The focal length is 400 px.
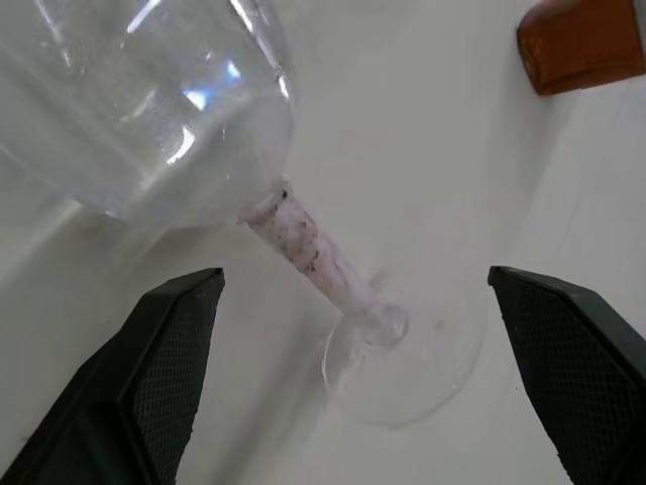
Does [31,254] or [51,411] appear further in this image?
[31,254]

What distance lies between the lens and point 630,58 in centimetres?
22.0

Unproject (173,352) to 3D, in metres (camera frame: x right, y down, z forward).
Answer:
(-0.025, 0.019, 0.070)

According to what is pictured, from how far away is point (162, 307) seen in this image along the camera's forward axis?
2.84 inches

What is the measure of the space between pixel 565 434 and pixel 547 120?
30.0 cm

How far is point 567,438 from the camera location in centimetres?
7.1

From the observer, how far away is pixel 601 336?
6.4cm

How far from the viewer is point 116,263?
0.127m

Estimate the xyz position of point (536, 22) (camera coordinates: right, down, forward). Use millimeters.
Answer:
(135, -135, 242)

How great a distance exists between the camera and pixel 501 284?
3.88 inches

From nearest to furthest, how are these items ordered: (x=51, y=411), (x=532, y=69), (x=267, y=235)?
(x=51, y=411) < (x=267, y=235) < (x=532, y=69)

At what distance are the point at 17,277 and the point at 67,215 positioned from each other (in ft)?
0.073

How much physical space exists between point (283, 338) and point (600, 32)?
0.788 ft

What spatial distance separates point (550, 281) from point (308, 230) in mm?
64

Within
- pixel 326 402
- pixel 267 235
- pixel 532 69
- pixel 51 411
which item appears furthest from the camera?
pixel 532 69

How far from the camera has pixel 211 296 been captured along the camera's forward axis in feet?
0.311

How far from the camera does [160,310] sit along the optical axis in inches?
2.82

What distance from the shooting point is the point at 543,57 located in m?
0.250

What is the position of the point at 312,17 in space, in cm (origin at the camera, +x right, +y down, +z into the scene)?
(-0.2, -9.1, 16.0)

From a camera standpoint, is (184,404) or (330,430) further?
(330,430)

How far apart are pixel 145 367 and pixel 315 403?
0.137 meters

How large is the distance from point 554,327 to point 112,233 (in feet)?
0.399
